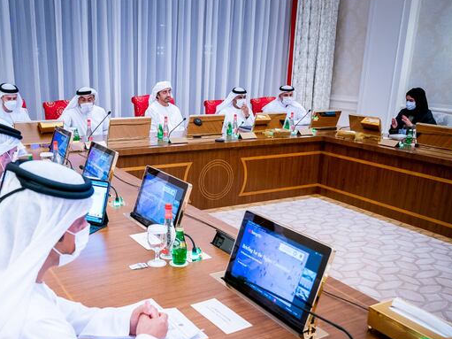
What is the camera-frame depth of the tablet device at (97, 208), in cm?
244.7
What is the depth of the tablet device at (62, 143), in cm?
379.1
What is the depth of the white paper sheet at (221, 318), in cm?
153.1
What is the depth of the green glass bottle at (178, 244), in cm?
193.3
